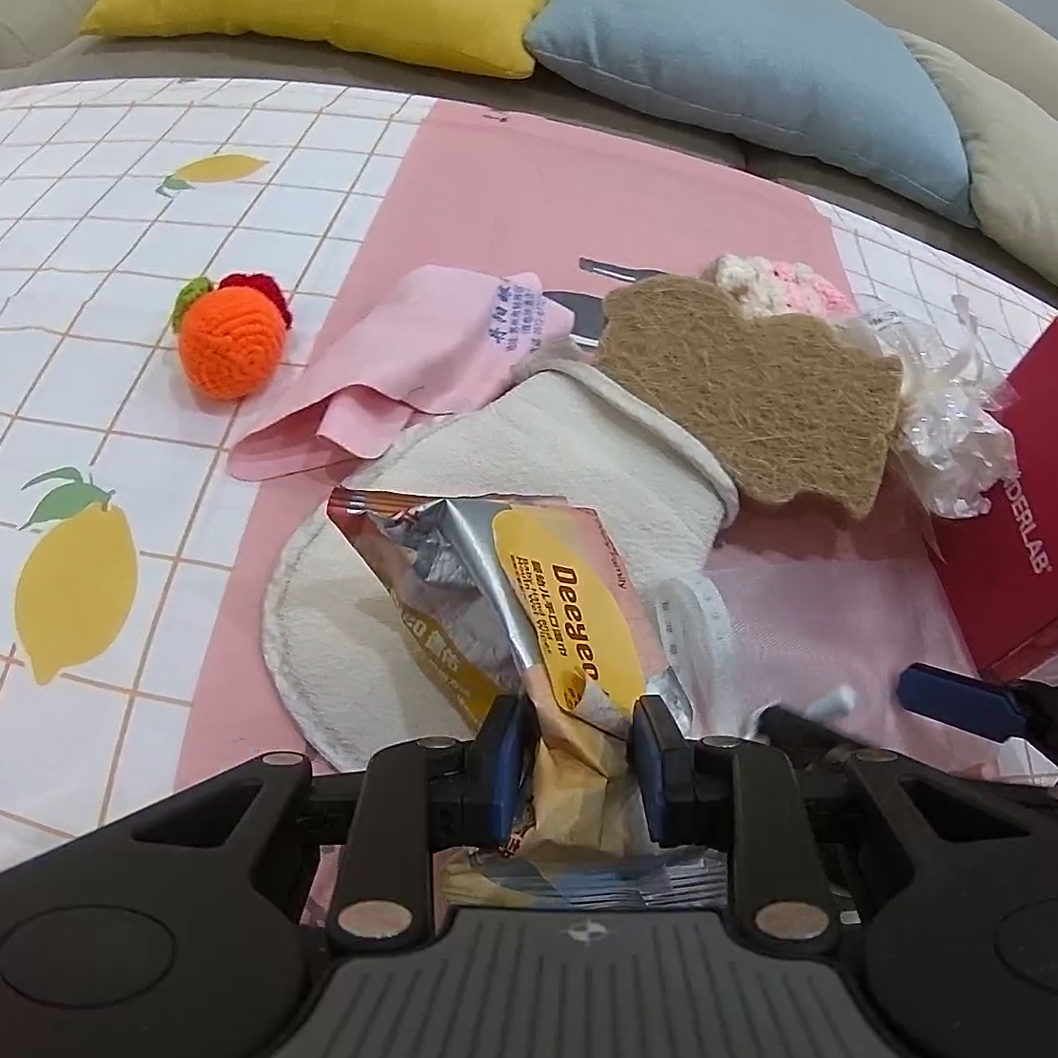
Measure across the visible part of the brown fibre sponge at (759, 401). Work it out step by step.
True span ≈ 11.4 cm
Opposite edges: (599, 347), (895, 447)
Span in the image = √((895 - 599)² + (447 - 347)²) = 312 px
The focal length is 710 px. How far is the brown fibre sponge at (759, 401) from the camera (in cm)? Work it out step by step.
Depth = focal length · true span / span in the image = 710 · 11.4 / 312 = 25.9 cm
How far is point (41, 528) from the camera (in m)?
0.193
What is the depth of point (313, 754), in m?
0.185
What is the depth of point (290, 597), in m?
0.205
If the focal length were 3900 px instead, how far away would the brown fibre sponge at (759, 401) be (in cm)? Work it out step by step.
Depth = focal length · true span / span in the image = 3900 · 11.4 / 312 = 142.5 cm
